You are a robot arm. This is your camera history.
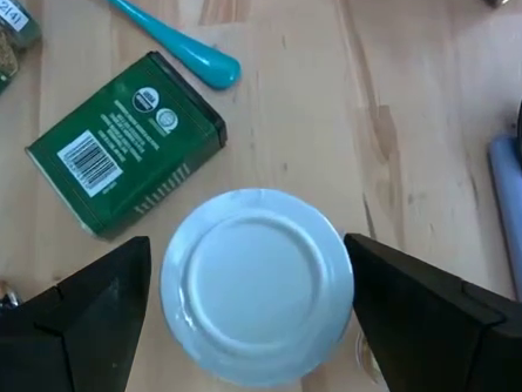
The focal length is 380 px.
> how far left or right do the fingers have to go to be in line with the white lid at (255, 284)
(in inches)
Left 0.1in.
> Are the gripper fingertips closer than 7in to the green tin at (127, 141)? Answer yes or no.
Yes.
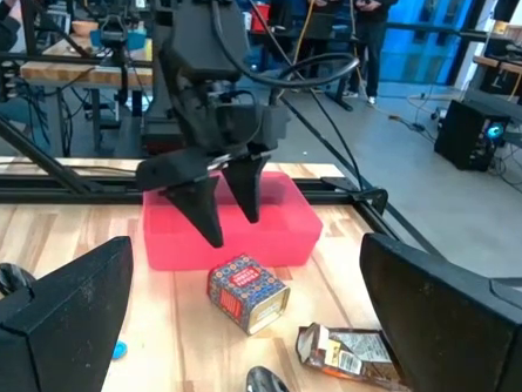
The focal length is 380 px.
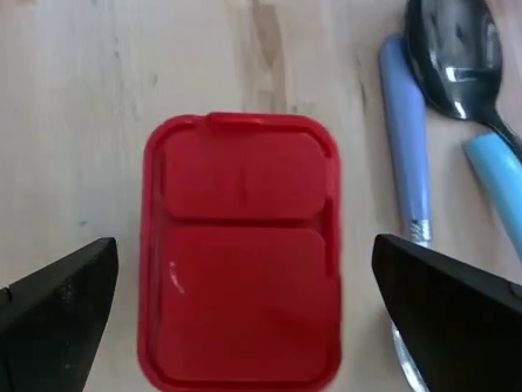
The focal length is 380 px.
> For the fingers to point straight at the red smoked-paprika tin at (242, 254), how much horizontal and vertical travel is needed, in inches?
Left 0.2in; up 0.5in.
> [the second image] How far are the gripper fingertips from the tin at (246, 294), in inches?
Around 13.7in.
